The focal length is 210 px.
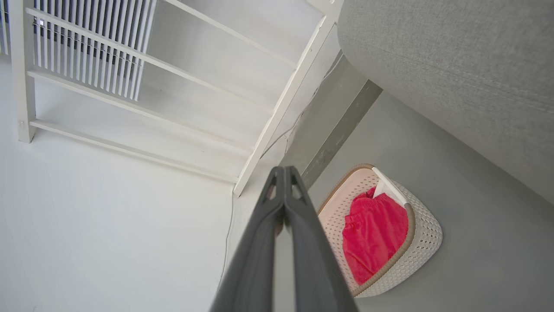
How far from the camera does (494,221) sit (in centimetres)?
34.5

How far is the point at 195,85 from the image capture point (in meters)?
0.954

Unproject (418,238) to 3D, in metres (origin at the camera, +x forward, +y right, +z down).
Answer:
(0.354, 0.240, 0.143)

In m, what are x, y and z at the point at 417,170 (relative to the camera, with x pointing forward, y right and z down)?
(0.505, 0.337, 0.038)

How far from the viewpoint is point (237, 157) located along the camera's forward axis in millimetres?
1083

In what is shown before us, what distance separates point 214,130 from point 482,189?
989mm

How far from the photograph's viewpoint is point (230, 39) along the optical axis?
0.869 metres

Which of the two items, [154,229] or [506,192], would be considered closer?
[506,192]

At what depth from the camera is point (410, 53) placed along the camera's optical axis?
9.13 inches

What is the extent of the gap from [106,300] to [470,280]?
1132 mm

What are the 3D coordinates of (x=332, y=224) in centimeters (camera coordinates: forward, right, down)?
(59.0, 15.5, 19.5)

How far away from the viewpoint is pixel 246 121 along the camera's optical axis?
3.575 ft

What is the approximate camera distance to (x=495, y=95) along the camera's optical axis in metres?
0.152

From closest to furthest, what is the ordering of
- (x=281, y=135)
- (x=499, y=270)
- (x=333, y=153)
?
(x=499, y=270) → (x=333, y=153) → (x=281, y=135)

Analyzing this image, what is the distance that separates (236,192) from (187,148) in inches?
12.13

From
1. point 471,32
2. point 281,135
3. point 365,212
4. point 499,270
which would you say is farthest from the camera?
point 281,135

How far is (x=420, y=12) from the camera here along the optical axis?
0.702 feet

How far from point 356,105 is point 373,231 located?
42.8 cm

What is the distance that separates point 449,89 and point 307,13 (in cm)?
84.1

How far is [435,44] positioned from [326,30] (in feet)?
1.956

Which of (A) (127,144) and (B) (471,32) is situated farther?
(A) (127,144)

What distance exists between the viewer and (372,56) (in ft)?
1.024
